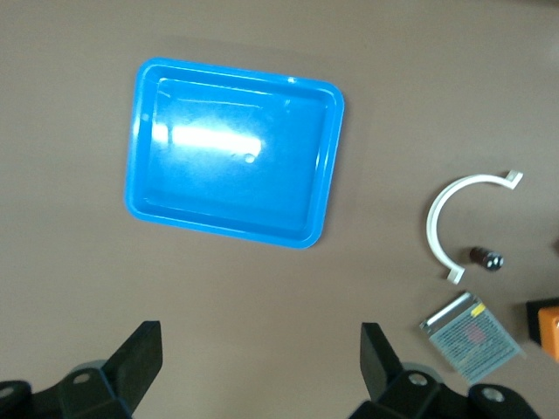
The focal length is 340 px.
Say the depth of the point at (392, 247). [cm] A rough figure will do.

Close to 57 cm.

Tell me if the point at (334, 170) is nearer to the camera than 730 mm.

Yes.

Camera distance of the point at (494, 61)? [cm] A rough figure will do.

I'd estimate 52 cm.

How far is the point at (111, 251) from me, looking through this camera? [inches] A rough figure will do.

The camera is 24 in from the point at (111, 251).

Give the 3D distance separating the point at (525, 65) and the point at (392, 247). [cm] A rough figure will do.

Looks like 35 cm.

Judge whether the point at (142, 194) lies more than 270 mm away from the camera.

Yes.

